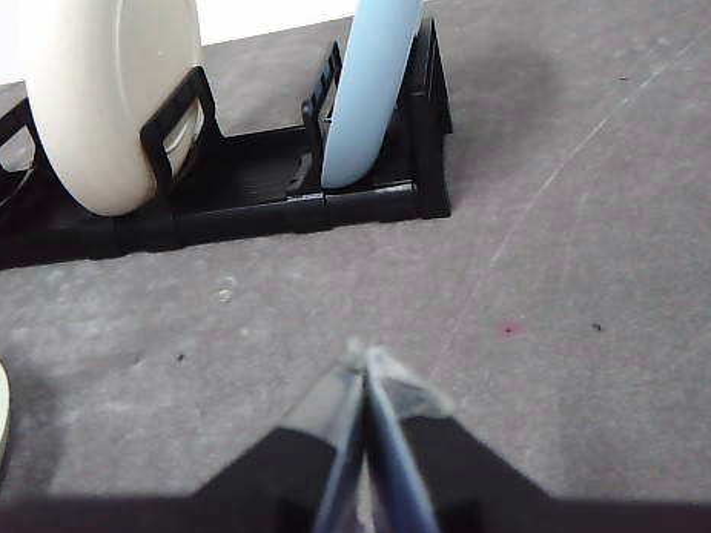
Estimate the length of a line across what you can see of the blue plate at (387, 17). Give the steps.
Actual size ~ 3.0 cm
Edges: (355, 18), (415, 33)
Size in pixels = sqrt((415 - 355)**2 + (33 - 18)**2) = 62 px
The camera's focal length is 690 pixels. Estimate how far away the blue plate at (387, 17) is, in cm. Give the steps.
Depth = focal length * actual size / size in pixels = 690 * 3.0 / 62 = 33.4 cm
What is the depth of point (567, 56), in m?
0.54
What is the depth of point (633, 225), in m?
0.34
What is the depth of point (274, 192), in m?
0.45
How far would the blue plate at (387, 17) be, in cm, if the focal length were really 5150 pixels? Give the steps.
Depth = focal length * actual size / size in pixels = 5150 * 3.0 / 62 = 249.2 cm
